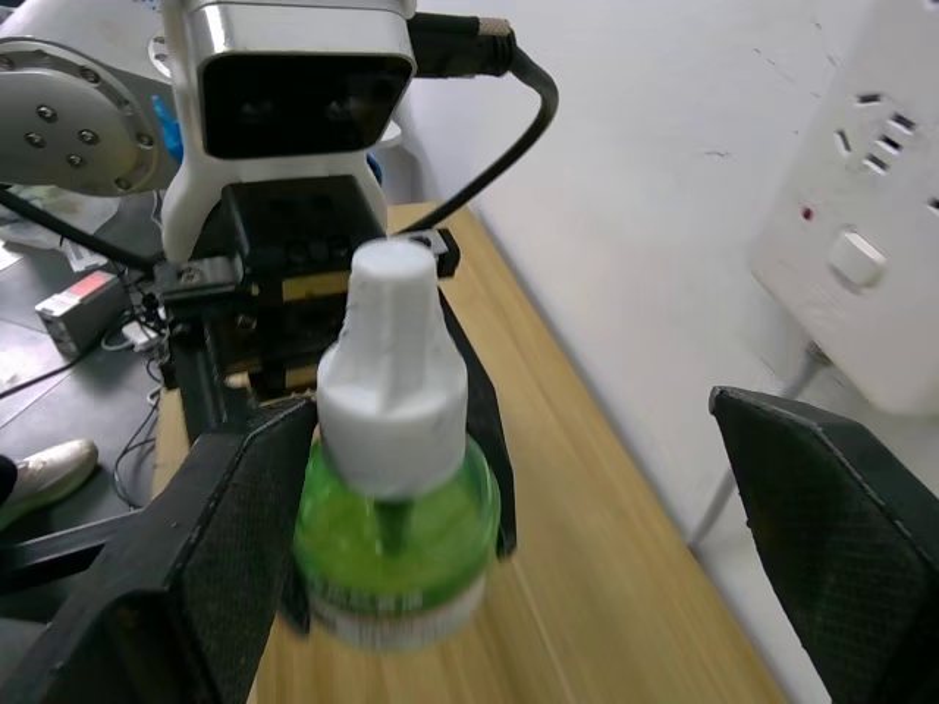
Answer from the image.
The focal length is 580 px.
- If I'm looking through this camera, how far away is the green translucent plastic liquid bottle at 392,571 in millimetres?
- 100 mm
- Before I do anything, I need to know how wide the white ribbed cap at 392,374 is. Use millimetres.
- 24 mm
- Estimate the distance between the camera and the white ribbed cap at 392,374. Use millimetres.
- 89 mm
- I'd like the real length of the white ribbed cap at 392,374, please. Use millimetres.
- 43 mm
